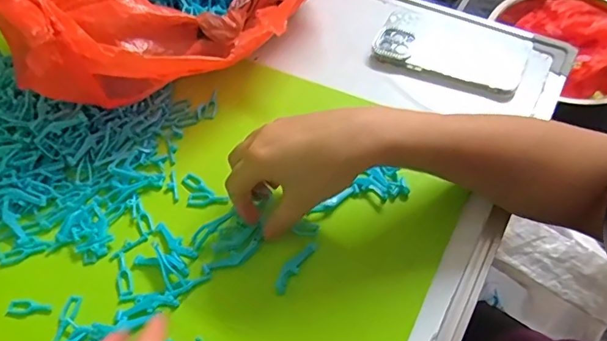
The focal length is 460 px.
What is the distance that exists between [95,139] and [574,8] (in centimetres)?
100.3

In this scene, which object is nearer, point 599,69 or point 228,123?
point 228,123

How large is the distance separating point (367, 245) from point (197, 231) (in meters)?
0.15

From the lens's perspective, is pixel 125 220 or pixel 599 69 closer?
pixel 125 220

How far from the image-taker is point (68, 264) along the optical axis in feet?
1.37

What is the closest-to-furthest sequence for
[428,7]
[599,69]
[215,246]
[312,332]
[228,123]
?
[312,332], [215,246], [228,123], [428,7], [599,69]

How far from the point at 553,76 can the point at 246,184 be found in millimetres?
344

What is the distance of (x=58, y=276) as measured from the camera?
1.353 feet

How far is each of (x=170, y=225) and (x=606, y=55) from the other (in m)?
0.95

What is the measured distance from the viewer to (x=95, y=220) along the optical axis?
43.1 centimetres

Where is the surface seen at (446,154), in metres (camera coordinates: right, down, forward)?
(0.111, -0.012, 0.352)

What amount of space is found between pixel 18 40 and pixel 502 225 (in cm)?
45.8

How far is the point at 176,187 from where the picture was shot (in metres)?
0.45

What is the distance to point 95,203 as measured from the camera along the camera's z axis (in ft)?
1.44

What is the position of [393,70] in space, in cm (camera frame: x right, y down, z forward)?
(10.0, -10.9, 50.6)

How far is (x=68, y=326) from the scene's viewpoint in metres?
0.38

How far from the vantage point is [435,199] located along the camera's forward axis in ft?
1.31

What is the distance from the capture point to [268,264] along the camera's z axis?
0.40 metres

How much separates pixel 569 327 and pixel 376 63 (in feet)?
1.24

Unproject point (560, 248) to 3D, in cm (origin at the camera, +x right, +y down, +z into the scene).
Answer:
(29.3, 8.9, 50.5)

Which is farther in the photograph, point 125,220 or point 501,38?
point 501,38

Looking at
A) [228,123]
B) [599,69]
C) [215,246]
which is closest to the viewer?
[215,246]

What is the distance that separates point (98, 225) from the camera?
42.7 cm
